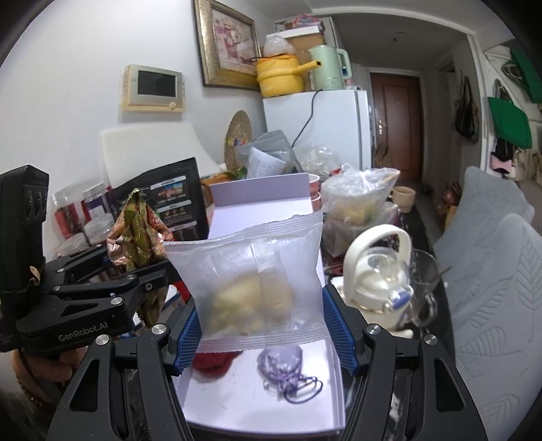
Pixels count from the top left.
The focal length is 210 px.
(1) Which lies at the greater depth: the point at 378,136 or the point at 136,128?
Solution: the point at 378,136
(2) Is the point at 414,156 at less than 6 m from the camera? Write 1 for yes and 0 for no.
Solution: 1
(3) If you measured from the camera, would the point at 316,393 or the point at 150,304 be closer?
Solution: the point at 150,304
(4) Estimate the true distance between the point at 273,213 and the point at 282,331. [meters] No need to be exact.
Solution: 0.35 m
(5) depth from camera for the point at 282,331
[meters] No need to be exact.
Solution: 0.10 m
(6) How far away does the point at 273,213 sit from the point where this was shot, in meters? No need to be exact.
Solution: 0.44 m
